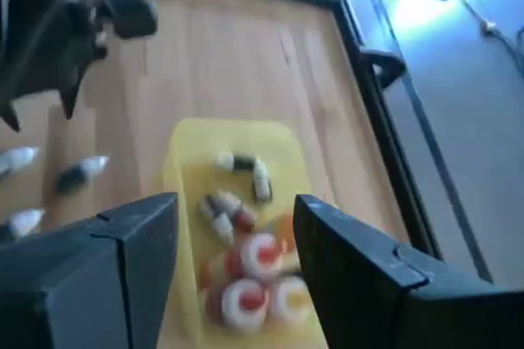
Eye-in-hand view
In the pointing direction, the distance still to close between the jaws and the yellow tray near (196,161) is 0.276 m.
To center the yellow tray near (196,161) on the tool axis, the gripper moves 0.020 m to the left and 0.104 m down.
